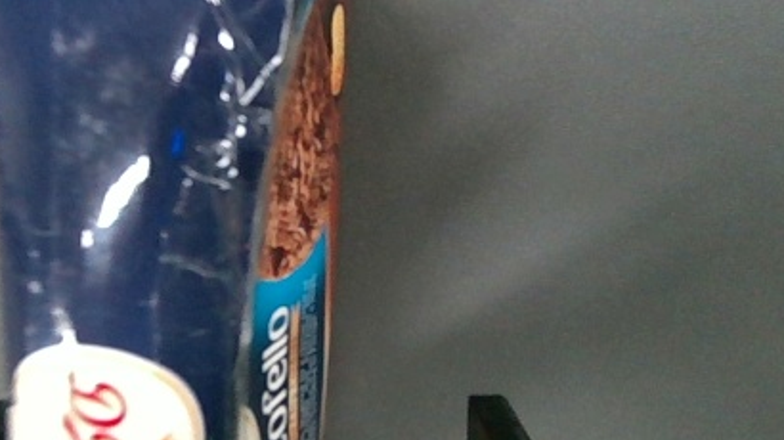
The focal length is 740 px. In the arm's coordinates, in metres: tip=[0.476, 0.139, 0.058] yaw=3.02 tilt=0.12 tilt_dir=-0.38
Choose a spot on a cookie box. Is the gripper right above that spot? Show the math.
Cookie box: pixel (161, 171)
Going straight down, the gripper lands at: (245, 398)
Offset right in the image: about 0.003 m
Offset up in the image: about 0.060 m
Image right, in the arm's axes = (cos(yaw), sin(yaw)) = (cos(3.02), sin(3.02)) = (-0.993, 0.121)
Image up, in the arm's axes = (-sin(yaw), cos(yaw)) = (-0.121, -0.993)
Move = offset right * image right + offset up * image up = 0.003 * (-0.993, 0.121) + 0.060 * (-0.121, -0.993) = (-0.010, -0.059) m
New position = tip + move = (0.476, 0.139) + (-0.010, -0.059) = (0.466, 0.080) m
Distance to move = sqrt((-0.010)^2 + (-0.059)^2) = 0.060 m
Lined up (within 0.02 m)? 0.060 >= 0.02, so no
